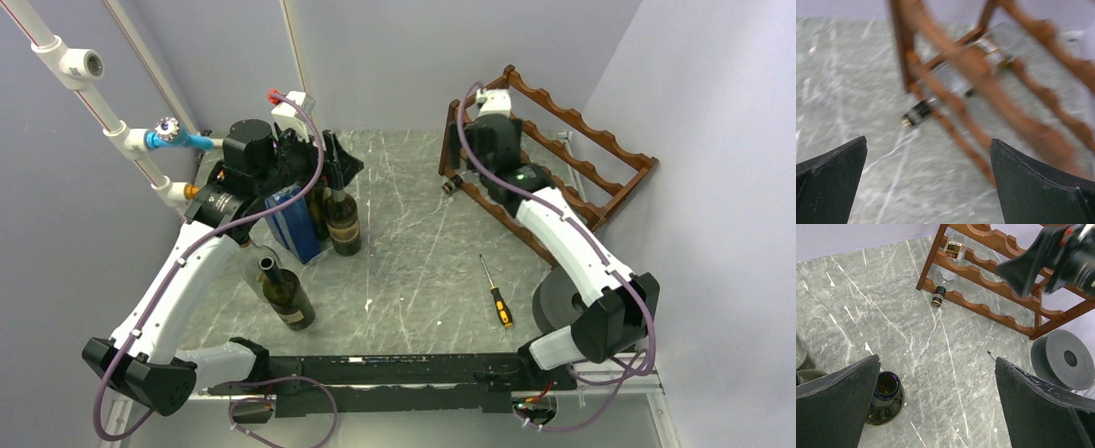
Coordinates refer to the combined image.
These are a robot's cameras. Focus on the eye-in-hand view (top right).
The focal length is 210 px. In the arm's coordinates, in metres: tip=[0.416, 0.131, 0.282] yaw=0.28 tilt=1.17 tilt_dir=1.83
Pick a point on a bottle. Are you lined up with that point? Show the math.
Bottle: pixel (953, 80)
Going straight down, the gripper lands at: (927, 167)
Error right in the picture ≈ 0.057 m
Error up in the picture ≈ 0.187 m
Picture right, in the arm's axes = (cos(yaw), sin(yaw)) = (cos(0.28), sin(0.28)) = (0.961, 0.276)
Picture up, in the arm's axes = (-sin(yaw), cos(yaw)) = (-0.276, 0.961)
Move = error right × picture right + error up × picture up = 0.057 × (0.961, 0.276) + 0.187 × (-0.276, 0.961) = (0.003, 0.195) m
Goal = tip + move = (0.416, 0.131) + (0.003, 0.195) = (0.419, 0.326) m
Distance to move = √(0.003² + 0.195²) = 0.195 m
Lined up (within 0.02 m)? 0.195 ≥ 0.02, so no
